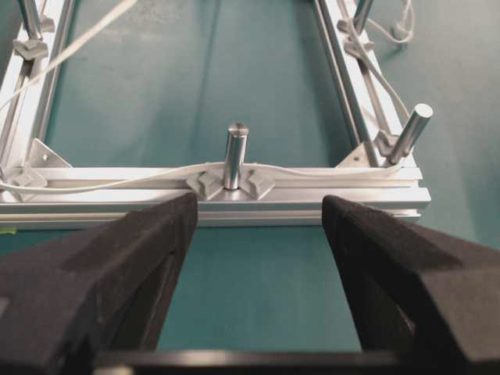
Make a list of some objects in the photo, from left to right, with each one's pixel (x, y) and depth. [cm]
1. silver metal rod: [32, 24], 39.2 cm
2. silver metal rod: [41, 119], 37.2 cm
3. silver metal rod: [237, 133], 29.0 cm
4. white cable: [338, 173], 34.4 cm
5. silver metal rod: [343, 82], 43.5 cm
6. white cable: [354, 37], 44.0 cm
7. silver aluminum frame: [368, 108], 40.1 cm
8. white cable: [405, 13], 53.7 cm
9. silver metal rod: [421, 114], 31.8 cm

